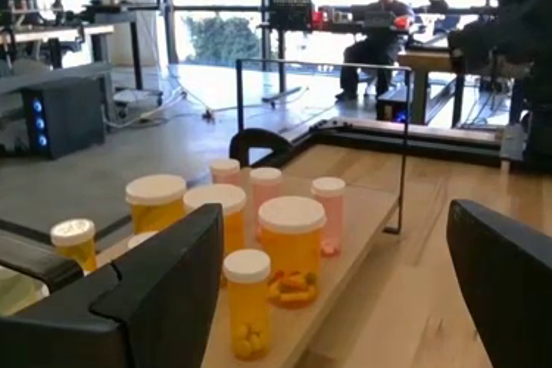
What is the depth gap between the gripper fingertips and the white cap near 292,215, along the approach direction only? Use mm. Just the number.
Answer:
192
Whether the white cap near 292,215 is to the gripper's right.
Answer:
No
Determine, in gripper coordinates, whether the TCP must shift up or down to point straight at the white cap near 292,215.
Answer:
down
